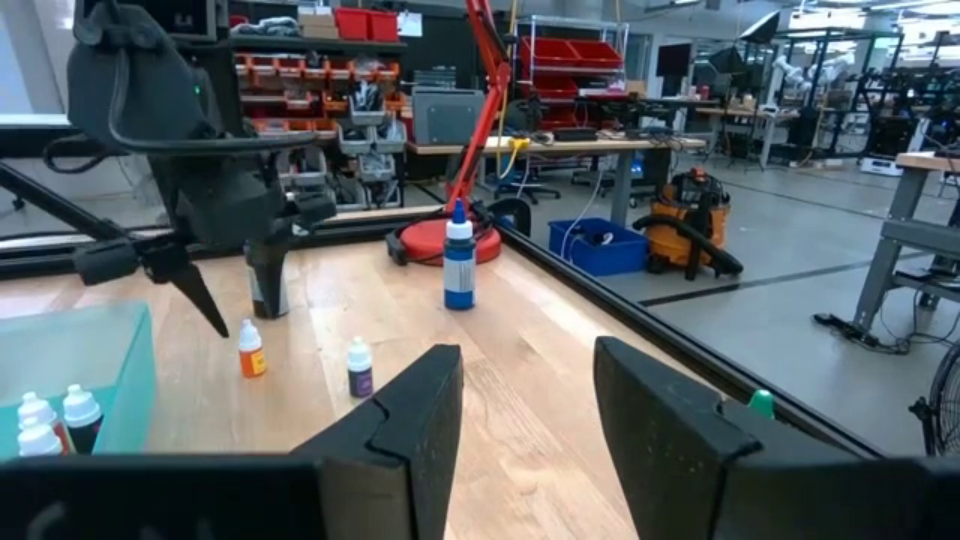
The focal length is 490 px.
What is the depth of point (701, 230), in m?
2.88
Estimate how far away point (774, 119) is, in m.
4.83
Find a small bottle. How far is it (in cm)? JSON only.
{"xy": [251, 344], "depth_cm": 40.1}
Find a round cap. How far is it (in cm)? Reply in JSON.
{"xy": [35, 410], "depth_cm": 22.7}
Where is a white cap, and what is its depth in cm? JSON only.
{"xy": [81, 410], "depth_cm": 30.6}
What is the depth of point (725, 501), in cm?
5.9
